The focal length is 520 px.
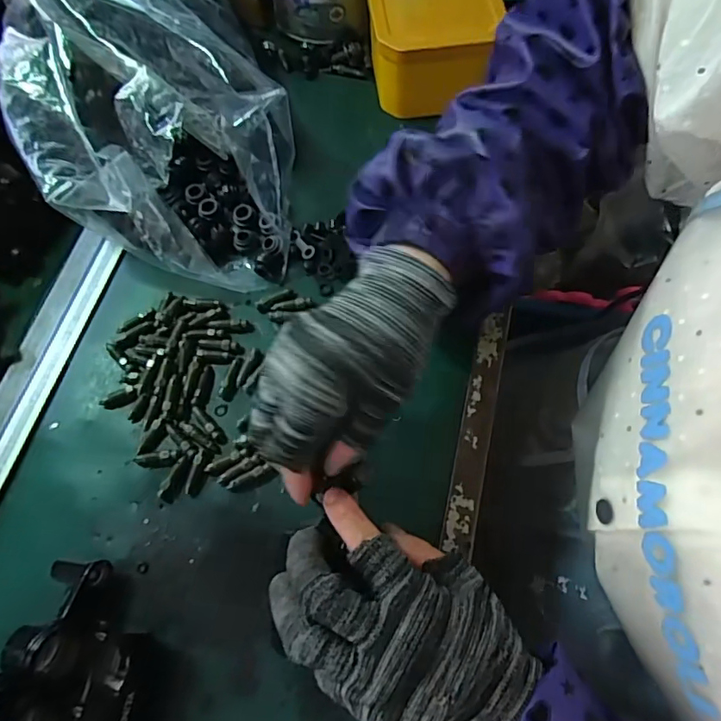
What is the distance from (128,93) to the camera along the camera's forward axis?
1.234ft

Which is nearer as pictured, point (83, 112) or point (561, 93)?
point (561, 93)

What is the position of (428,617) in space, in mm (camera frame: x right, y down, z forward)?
(29, 110, 220)

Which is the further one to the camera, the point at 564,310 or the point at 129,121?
the point at 564,310

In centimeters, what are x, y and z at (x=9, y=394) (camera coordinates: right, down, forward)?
(-23.3, 2.3, 35.9)

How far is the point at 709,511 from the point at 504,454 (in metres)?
0.272

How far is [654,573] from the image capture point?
0.219 m

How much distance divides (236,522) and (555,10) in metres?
0.330

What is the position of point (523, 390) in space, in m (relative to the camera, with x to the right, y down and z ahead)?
(0.158, 0.029, 0.498)

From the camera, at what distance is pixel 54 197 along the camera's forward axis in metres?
0.346

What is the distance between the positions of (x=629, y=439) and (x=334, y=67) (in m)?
0.400

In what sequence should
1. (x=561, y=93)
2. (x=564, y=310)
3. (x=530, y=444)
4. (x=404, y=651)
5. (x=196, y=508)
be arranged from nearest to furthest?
(x=404, y=651)
(x=561, y=93)
(x=196, y=508)
(x=530, y=444)
(x=564, y=310)

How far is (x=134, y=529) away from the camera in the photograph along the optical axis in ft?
1.049

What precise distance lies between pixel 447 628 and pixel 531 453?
17.4 centimetres

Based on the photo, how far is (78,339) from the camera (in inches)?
14.88

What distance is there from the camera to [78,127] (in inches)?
14.68

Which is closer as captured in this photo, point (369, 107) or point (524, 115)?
point (524, 115)

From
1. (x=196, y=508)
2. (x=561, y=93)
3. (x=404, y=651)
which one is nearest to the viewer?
(x=404, y=651)

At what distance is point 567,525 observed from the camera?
0.329 metres

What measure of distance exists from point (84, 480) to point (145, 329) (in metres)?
0.106

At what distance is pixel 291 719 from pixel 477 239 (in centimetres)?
26.7

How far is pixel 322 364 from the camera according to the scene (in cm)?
22.4

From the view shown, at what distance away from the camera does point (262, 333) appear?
1.215ft
